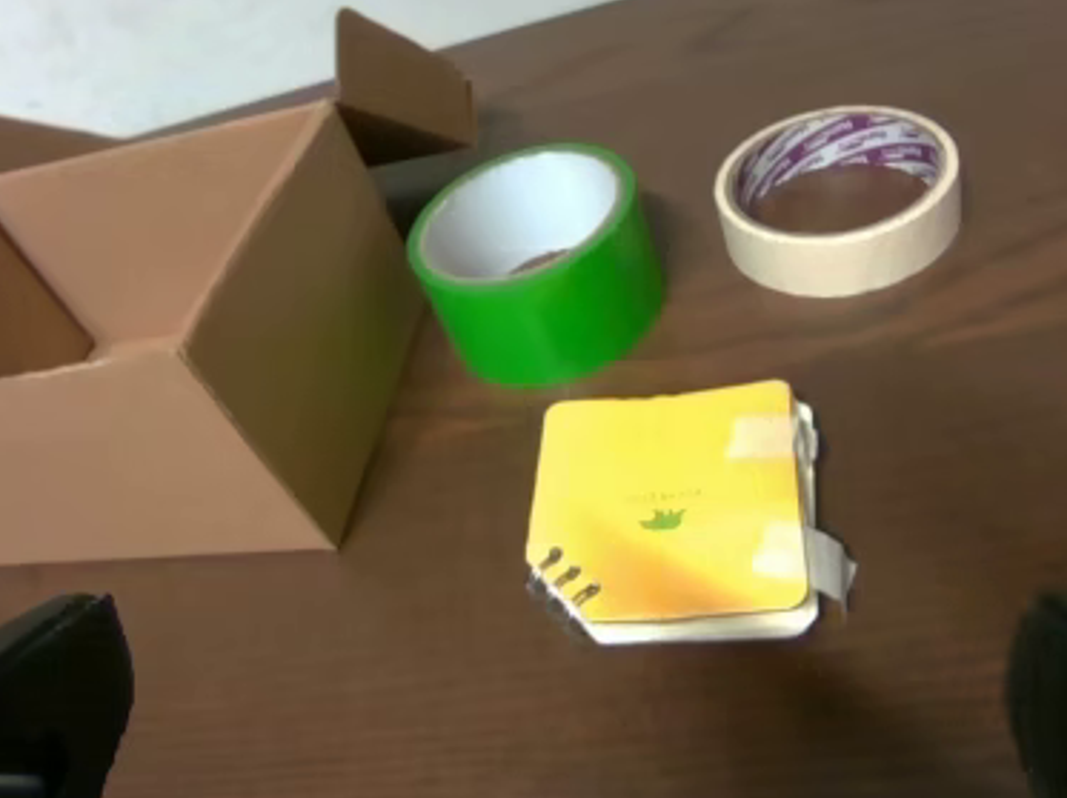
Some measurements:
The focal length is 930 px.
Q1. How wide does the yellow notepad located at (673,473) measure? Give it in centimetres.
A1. 8.2 centimetres

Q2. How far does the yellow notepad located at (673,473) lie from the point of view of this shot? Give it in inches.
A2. 11.0 inches

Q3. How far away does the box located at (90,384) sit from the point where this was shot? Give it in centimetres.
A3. 26.5 centimetres

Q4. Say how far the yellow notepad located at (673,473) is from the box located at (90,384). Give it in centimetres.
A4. 17.1 centimetres

